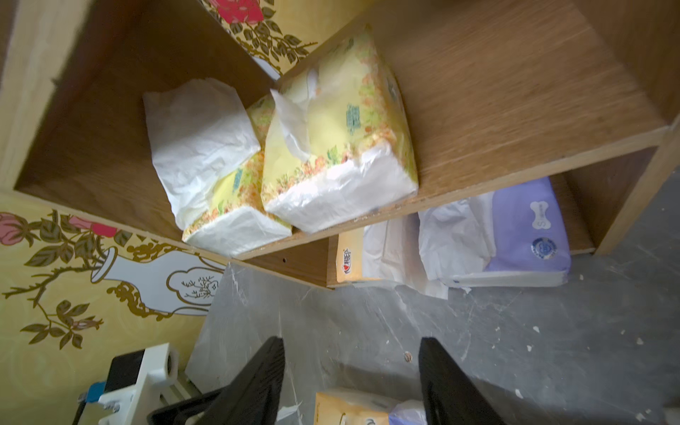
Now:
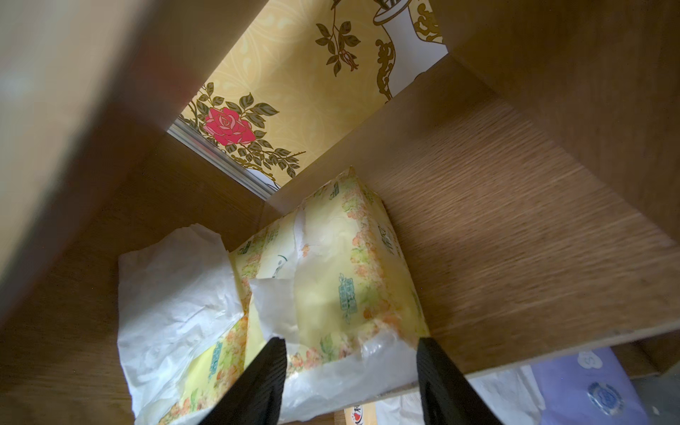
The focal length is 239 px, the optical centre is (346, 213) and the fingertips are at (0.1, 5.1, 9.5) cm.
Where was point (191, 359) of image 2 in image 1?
[217, 178]
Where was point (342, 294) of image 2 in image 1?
[348, 117]
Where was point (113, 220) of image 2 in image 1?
[133, 58]
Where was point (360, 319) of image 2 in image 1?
[362, 132]
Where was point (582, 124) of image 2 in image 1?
out of view
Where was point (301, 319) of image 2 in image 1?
[312, 136]
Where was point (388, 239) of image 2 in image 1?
[393, 92]
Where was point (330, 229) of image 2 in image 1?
[342, 74]
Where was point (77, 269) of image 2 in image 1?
[107, 95]
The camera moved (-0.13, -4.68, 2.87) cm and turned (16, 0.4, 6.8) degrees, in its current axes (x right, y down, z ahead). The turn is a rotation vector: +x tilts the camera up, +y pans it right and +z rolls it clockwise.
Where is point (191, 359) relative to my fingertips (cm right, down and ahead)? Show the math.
Same point in image 1: (217, 178)
Lens distortion: small, but non-square pixels can throw off triangulation
Estimated depth ≈ 15.0 cm
Right of the camera ≈ -9.8 cm
Down from the camera ≈ 8.5 cm
Offset = (right, down, depth) − fingertips = (-9.8, 8.5, 15.0) − (0.1, 5.1, 9.5) = (-9.9, 3.4, 5.5) cm
Between the fingers? no
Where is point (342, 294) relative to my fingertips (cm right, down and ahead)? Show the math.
Same point in image 1: (348, 117)
Lens distortion: small, but non-square pixels can throw off triangulation
Estimated depth ≈ 11.2 cm
Right of the camera ≈ -0.2 cm
Down from the camera ≈ 3.5 cm
Offset = (right, down, depth) − fingertips = (-0.2, 3.5, 11.2) − (0.1, 5.1, 9.5) = (-0.3, -1.6, 1.7) cm
Between the fingers? no
